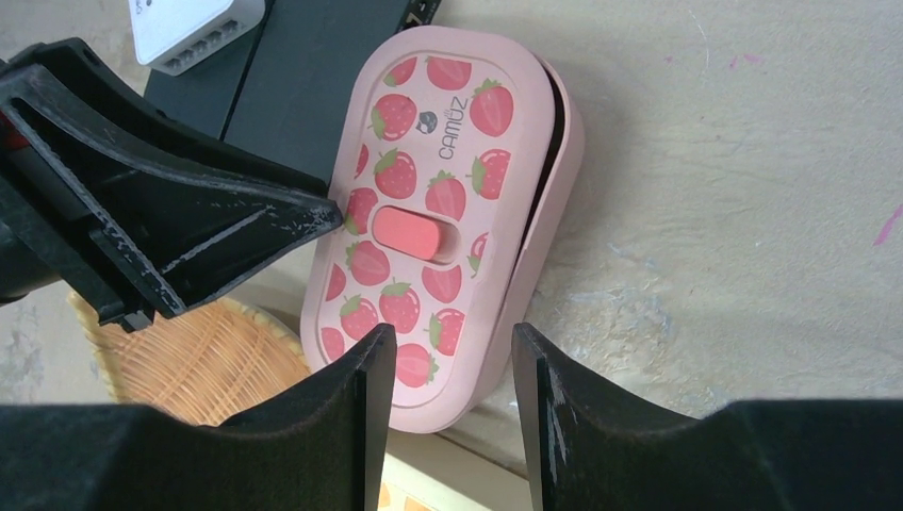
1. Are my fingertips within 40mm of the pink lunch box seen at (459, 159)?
No
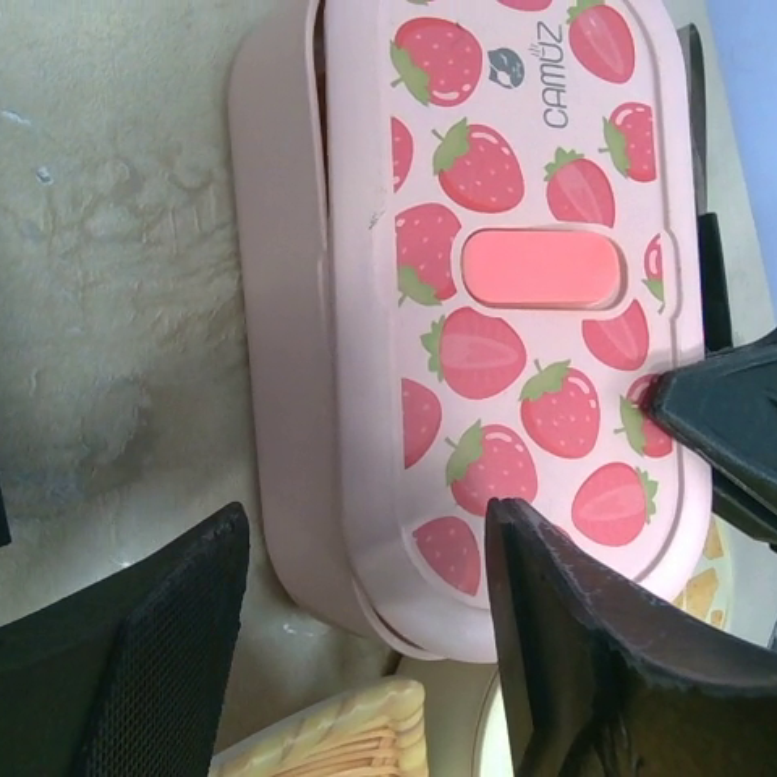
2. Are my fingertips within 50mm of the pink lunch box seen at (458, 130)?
No
